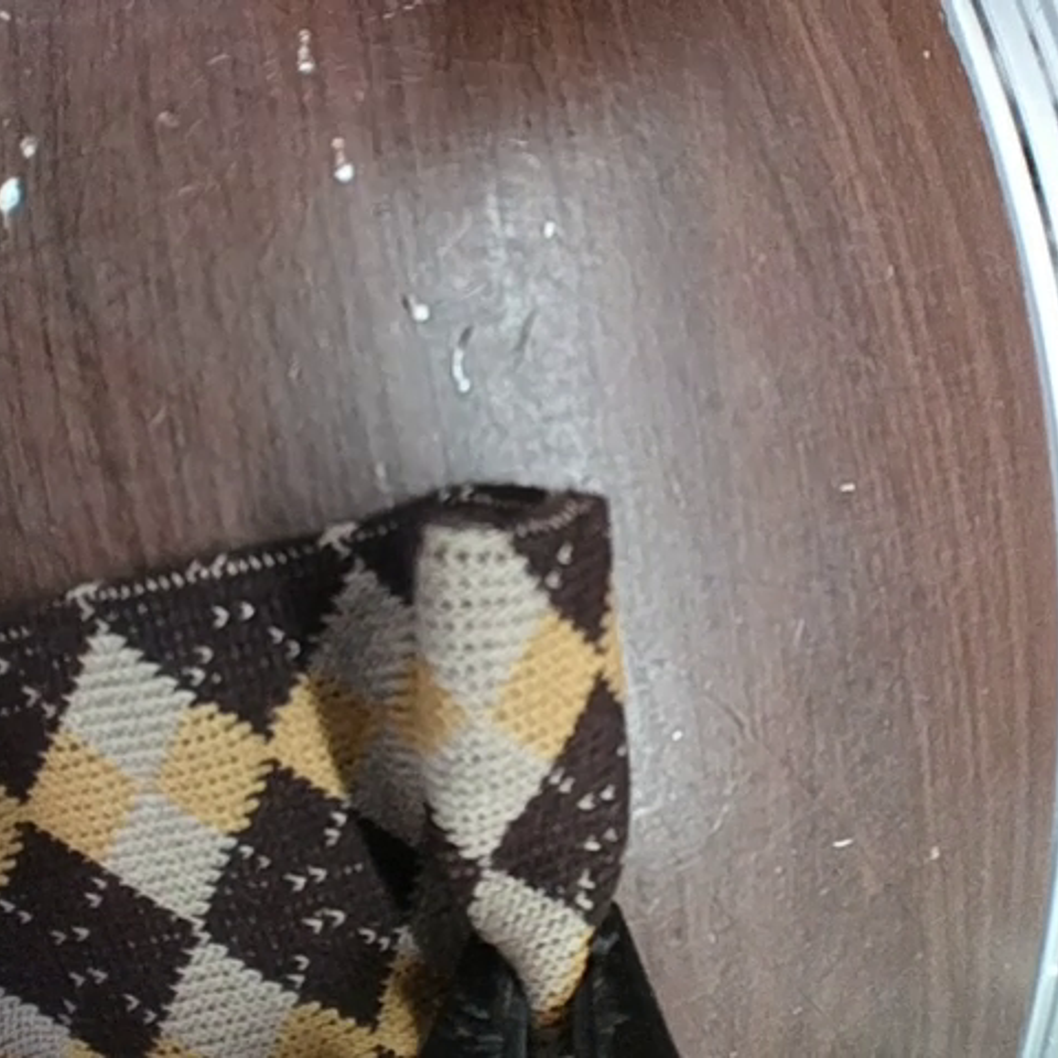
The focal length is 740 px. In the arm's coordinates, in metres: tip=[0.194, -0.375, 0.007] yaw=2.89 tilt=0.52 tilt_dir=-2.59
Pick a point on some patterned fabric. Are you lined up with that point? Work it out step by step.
Patterned fabric: pixel (210, 810)
Where the gripper would land: (535, 917)
Error right in the picture ≈ -0.041 m
Error up in the picture ≈ 0.024 m
Picture right, in the arm's axes = (cos(yaw), sin(yaw)) = (cos(2.89), sin(2.89)) = (-0.969, 0.249)
Picture up, in the arm's axes = (-sin(yaw), cos(yaw)) = (-0.249, -0.969)
Move = error right × picture right + error up × picture up = -0.041 × (-0.969, 0.249) + 0.024 × (-0.249, -0.969) = (0.034, -0.033) m
New position = tip + move = (0.194, -0.375) + (0.034, -0.033) = (0.228, -0.408) m
Distance to move = √(0.034² + (-0.033)²) = 0.047 m
Lined up (within 0.02 m)? 0.047 ≥ 0.02, so no
